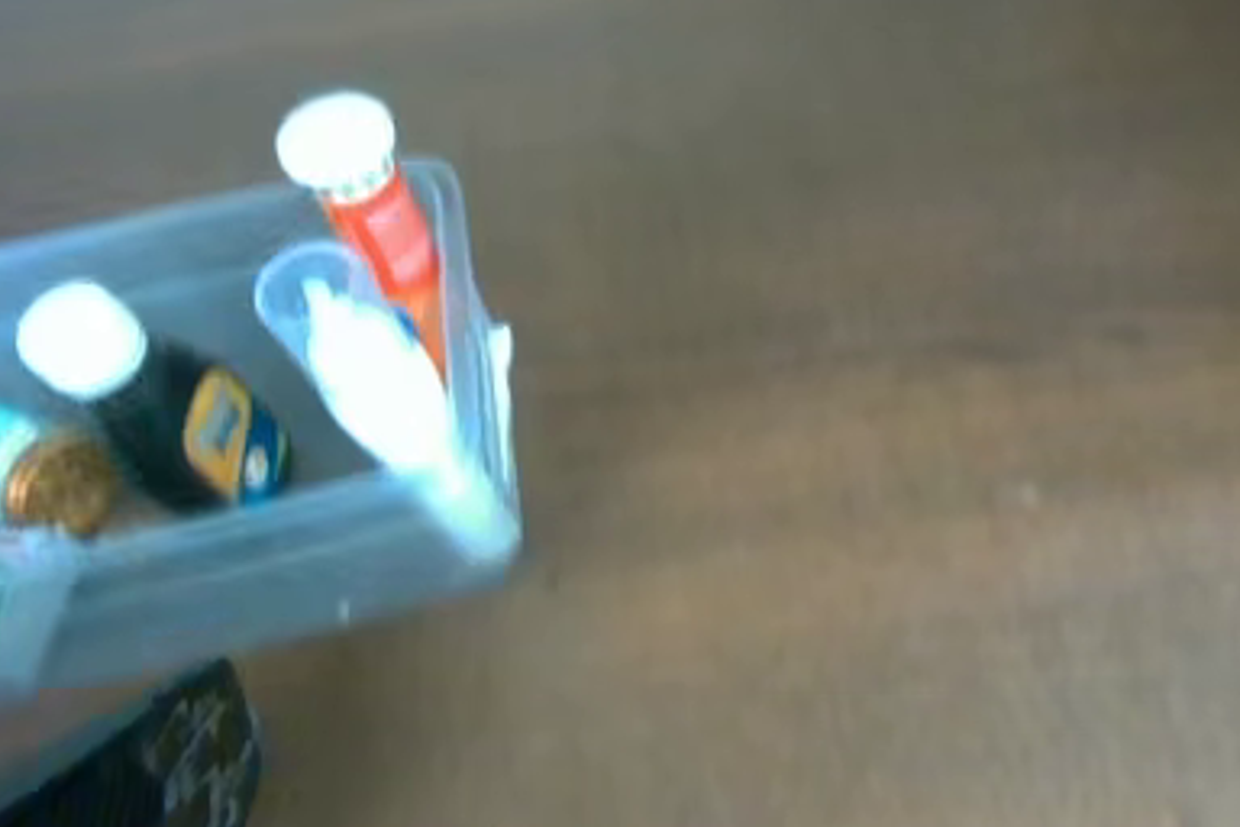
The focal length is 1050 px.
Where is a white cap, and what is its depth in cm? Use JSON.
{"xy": [75, 334], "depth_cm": 31.8}
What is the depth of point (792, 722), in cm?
34.5
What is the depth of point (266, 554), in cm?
31.5
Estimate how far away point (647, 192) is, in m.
0.487
